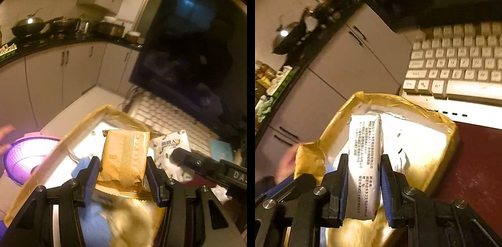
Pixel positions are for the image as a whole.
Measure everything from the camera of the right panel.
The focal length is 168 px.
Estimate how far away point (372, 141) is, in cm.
11.4
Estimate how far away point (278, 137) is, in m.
0.820
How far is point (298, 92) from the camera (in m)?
0.849
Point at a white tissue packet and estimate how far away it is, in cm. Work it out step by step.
Position in the image: (365, 148)
Endpoints: (348, 166), (380, 168)
Apparent size = sqrt((380 - 348)**2 + (168 - 166)**2) = 32 px
Physical size ~ 2.1 cm
Depth = focal length * physical size / apparent size = 168 * 2.1 / 32 = 11.0 cm
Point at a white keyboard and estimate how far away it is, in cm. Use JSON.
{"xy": [487, 70], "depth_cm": 16.2}
